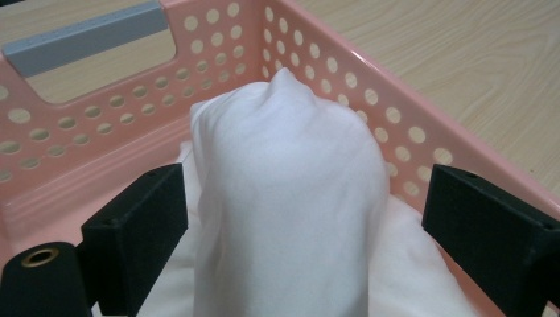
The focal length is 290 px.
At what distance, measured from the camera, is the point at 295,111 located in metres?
0.131

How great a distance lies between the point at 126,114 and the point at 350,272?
17.1 cm

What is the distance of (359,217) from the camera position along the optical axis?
10.9 centimetres

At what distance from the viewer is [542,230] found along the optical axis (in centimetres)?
6.2

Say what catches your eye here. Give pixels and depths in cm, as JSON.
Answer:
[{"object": "white cloth", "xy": [291, 198], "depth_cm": 10.5}]

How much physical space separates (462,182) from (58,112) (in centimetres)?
20.0

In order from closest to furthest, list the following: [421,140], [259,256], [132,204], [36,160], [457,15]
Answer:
[132,204] < [259,256] < [421,140] < [36,160] < [457,15]

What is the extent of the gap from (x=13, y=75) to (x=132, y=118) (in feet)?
0.207

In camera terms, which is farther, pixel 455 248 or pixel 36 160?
pixel 36 160

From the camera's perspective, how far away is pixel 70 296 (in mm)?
49

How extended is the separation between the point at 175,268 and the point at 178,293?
13 mm

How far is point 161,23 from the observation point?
16.7cm

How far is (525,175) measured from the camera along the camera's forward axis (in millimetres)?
111

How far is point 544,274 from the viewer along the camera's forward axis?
0.064 meters

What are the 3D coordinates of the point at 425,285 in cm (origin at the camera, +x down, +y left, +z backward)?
(6.3, -7.2, -14.1)

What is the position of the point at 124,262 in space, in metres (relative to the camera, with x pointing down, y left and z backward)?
(0.022, 0.034, -0.062)

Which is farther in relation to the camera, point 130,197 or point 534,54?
point 534,54

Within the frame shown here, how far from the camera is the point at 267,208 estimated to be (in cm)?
10.2
